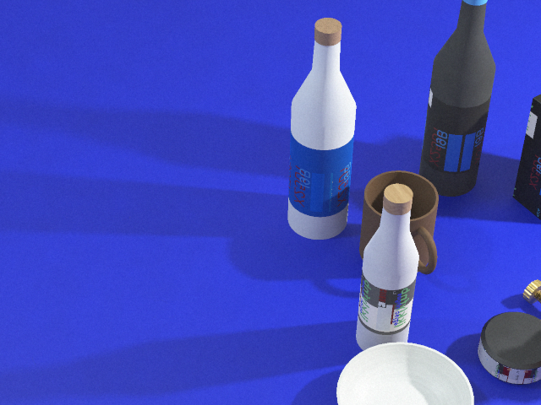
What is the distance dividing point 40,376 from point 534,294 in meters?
0.584

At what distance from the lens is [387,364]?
1.405 metres

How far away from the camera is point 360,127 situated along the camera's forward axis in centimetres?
172.5

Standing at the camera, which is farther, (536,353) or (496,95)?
(496,95)

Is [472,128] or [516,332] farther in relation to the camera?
[472,128]

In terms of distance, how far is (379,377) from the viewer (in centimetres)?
140.1

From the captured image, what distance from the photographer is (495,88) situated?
1.792 m

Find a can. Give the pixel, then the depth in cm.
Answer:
(511, 348), 140.0 cm

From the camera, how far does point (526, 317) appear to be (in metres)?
1.433

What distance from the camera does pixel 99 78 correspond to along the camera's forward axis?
1.795 meters

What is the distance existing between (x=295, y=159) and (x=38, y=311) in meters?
0.354

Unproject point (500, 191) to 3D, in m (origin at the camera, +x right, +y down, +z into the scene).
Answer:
(0.300, -0.014, 1.635)

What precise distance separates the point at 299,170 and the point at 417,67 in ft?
1.318

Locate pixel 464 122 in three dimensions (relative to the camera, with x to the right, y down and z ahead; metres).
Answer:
(0.239, -0.098, 1.541)

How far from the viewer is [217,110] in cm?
174.7

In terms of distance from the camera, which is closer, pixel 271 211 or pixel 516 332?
pixel 516 332

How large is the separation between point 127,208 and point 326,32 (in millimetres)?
387

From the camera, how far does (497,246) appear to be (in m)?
1.563
